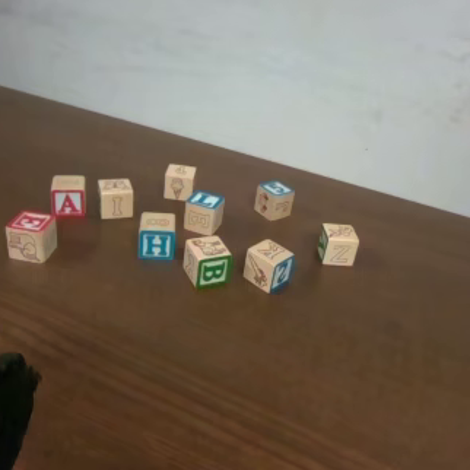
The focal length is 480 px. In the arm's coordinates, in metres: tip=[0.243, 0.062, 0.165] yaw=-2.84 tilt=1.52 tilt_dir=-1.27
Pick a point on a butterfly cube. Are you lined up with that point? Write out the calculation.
Butterfly cube: at (270, 259)
Where the gripper would land if lowered straight down: below the picture
Offset right in the picture ≈ 0.031 m
Offset up in the picture ≈ 0.262 m
Picture right, in the arm's axes = (cos(yaw), sin(yaw)) = (cos(-2.84), sin(-2.84)) = (-0.955, -0.297)
Picture up, in the arm's axes = (-sin(yaw), cos(yaw)) = (0.297, -0.955)
Move = offset right * picture right + offset up * picture up = 0.031 * (-0.955, -0.297) + 0.262 * (0.297, -0.955) = (0.048, -0.259) m
New position = tip + move = (0.243, 0.062) + (0.048, -0.259) = (0.291, -0.197) m
Length of the move = sqrt(0.048^2 + (-0.259)^2) = 0.263 m
Lined up (within 0.02 m)? 0.263 >= 0.02, so no
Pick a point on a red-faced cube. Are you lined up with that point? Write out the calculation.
Red-faced cube: at (70, 206)
Where the gripper would land if lowered straight down: below the picture
Offset right in the picture ≈ -0.160 m
Offset up in the picture ≈ 0.335 m
Picture right, in the arm's axes = (cos(yaw), sin(yaw)) = (cos(-2.84), sin(-2.84)) = (-0.955, -0.297)
Picture up, in the arm's axes = (-sin(yaw), cos(yaw)) = (0.297, -0.955)
Move = offset right * picture right + offset up * picture up = -0.160 * (-0.955, -0.297) + 0.335 * (0.297, -0.955) = (0.252, -0.272) m
New position = tip + move = (0.243, 0.062) + (0.252, -0.272) = (0.495, -0.210) m
Length of the move = sqrt(0.252^2 + (-0.272)^2) = 0.371 m
Lined up (within 0.02 m)? 0.371 >= 0.02, so no
